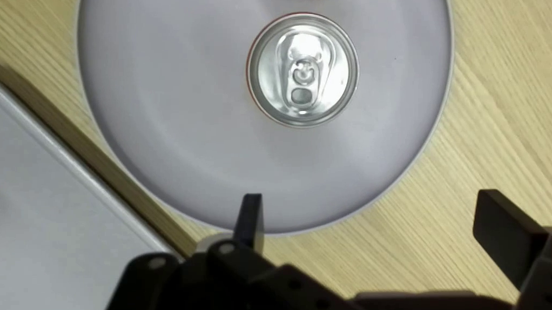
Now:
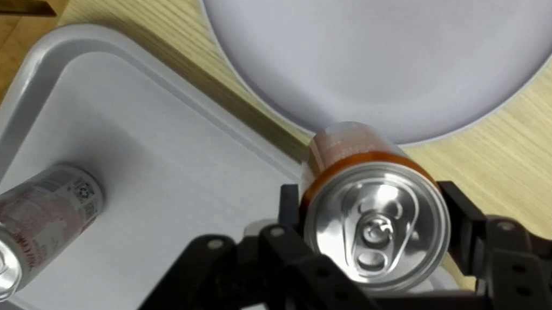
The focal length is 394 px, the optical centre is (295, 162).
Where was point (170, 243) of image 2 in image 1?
[12, 293]
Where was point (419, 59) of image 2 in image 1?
[287, 157]
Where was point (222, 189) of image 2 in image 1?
[77, 247]
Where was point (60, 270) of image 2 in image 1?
out of view
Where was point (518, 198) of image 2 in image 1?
hidden
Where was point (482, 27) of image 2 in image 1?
[346, 139]
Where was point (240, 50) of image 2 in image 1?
[113, 117]
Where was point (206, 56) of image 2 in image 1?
[81, 115]
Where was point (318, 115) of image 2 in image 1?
[183, 192]
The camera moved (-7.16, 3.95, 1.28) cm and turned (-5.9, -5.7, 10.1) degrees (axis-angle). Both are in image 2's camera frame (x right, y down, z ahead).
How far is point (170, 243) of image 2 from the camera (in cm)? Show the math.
Match in image 1: (12, 293)
Lens distortion: small
Without the rotation = (12, 293) rotated by (5.9, 5.7, -10.1) degrees = (96, 283)
Disparity in x = 96 - 170 = -74 px
Pixels from centre = 96 - 295 = -199 px
Depth = (focal length * move right - pixels from centre * move ahead) / disparity = (394 * (-7.16) - (-199) * 1.28) / (-74) = (-2821.04 - (-254.72)) / (-74) = -2566.32 / (-74) = 34.7 cm
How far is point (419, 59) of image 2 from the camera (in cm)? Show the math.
Match in image 1: (287, 157)
Lens distortion: small
Without the rotation = (287, 157) rotated by (5.9, 5.7, -10.1) degrees = (322, 114)
Disparity in x = 322 - 419 = -97 px
Pixels from centre = 322 - 295 = 27 px
Depth = (focal length * move right - pixels from centre * move ahead) / disparity = (394 * (-7.16) - 27 * 1.28) / (-97) = (-2821.04 - 34.56) / (-97) = -2855.6 / (-97) = 29.4 cm
